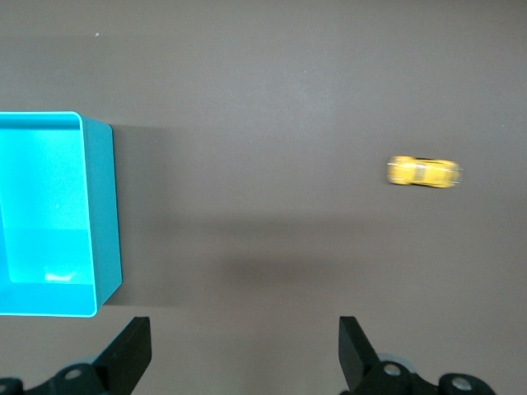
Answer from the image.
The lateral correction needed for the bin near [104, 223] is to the left.
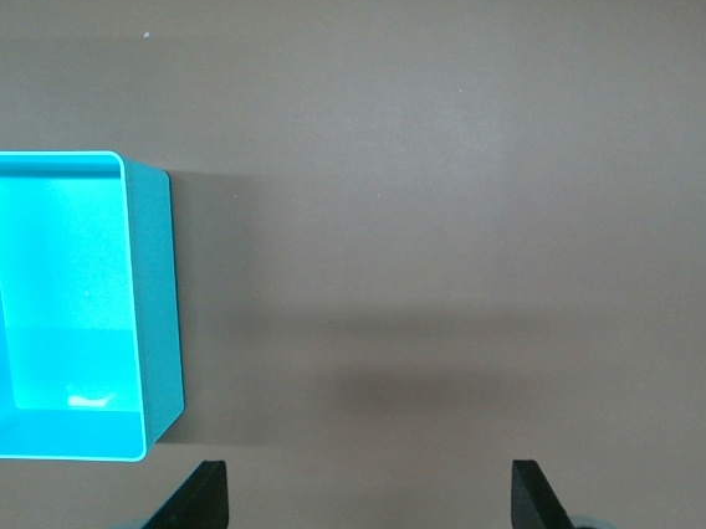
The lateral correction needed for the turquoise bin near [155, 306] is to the left.
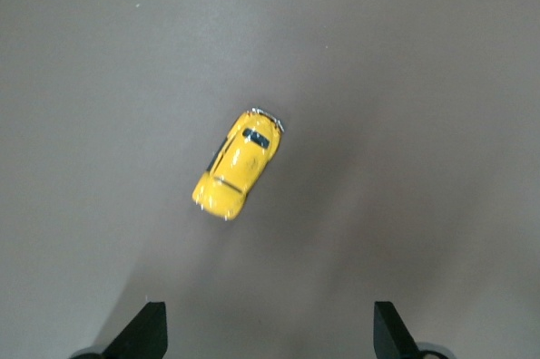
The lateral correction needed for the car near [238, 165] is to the left.
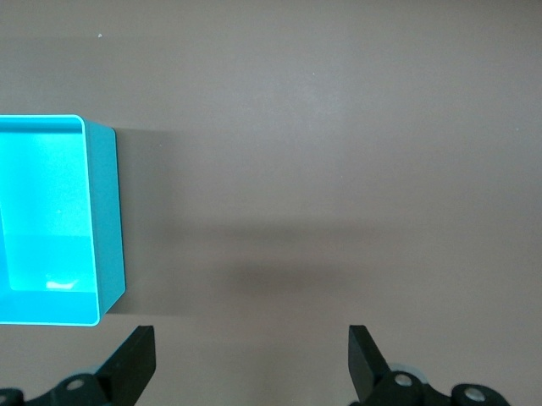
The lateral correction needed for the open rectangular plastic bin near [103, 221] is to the left.
